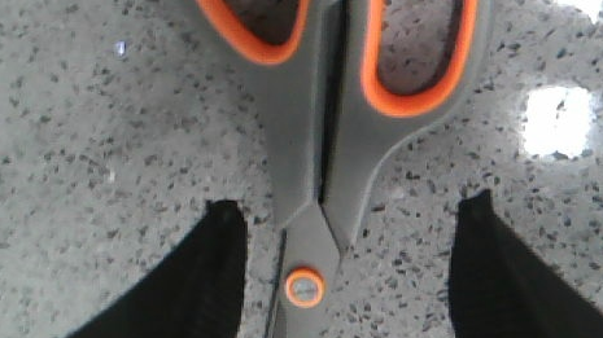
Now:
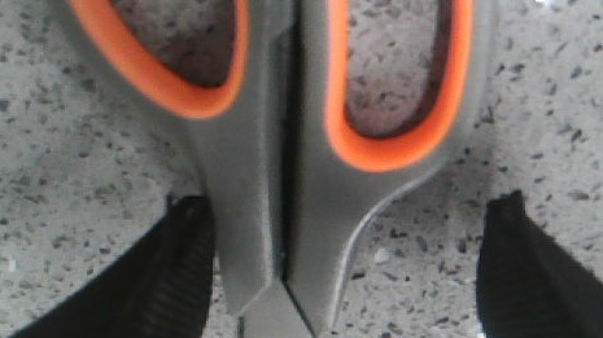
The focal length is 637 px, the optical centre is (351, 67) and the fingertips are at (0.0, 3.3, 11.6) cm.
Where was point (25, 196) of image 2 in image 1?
[128, 121]
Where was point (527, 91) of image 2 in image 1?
[521, 66]
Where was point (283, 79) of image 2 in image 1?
[331, 41]
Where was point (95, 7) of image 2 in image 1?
out of view
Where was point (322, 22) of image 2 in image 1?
out of view
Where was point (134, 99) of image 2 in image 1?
[218, 49]
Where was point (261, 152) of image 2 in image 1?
[311, 95]
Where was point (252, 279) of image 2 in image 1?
[296, 196]
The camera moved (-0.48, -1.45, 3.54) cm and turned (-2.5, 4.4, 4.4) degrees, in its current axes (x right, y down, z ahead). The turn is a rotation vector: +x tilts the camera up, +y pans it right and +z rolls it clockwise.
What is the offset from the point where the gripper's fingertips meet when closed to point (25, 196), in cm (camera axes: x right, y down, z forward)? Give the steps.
In image 1: (128, 121)
Lens distortion: small
Without the rotation = (128, 121) rotated by (2.5, -4.4, -4.4) degrees = (76, 114)
Disparity in y = 114 − 196 = -82 px
Pixels from centre = 114 − 67 = 47 px
Depth = (focal length × move down − pixels from centre × move ahead) ÷ disparity = (637 × (-1.45) − 47 × 3.54) ÷ (-82) = (-923.65 − 166.38) ÷ (-82) = -1090.03 ÷ (-82) = 13.3 cm
Right of the camera = (x − centre x) × depth ÷ focal length = (25 − 351) × 13.3 ÷ 637 = -6.8 cm
Down from the camera = (y − centre y) × depth ÷ focal length = (196 − 67) × 13.3 ÷ 637 = 2.7 cm
Offset = (right, down, depth) − fingertips = (-6.8, 2.7, 13.3) − (0.0, 3.3, 11.6) = (-6.8, -0.6, 1.7) cm
Is that point where the fingertips would close? no
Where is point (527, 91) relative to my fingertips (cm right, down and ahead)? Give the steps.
In image 1: (521, 66)
Lens distortion: small
Without the rotation = (521, 66) rotated by (2.5, -4.4, -4.4) degrees = (468, 27)
Disparity in y = 27 − 91 = -64 px
Pixels from centre = 27 − 67 = -40 px
Depth = (focal length × move down − pixels from centre × move ahead) ÷ disparity = (637 × (-1.45) − (-40) × 3.54) ÷ (-64) = (-923.65 − (-141.6)) ÷ (-64) = -782.05 ÷ (-64) = 12.2 cm
Right of the camera = (x − centre x) × depth ÷ focal length = (527 − 351) × 12.2 ÷ 637 = 3.4 cm
Down from the camera = (y − centre y) × depth ÷ focal length = (91 − 67) × 12.2 ÷ 637 = 0.5 cm
Offset = (right, down, depth) − fingertips = (3.4, 0.5, 12.2) − (0.0, 3.3, 11.6) = (3.4, -2.8, 0.6) cm
Is that point where the fingertips would close? no
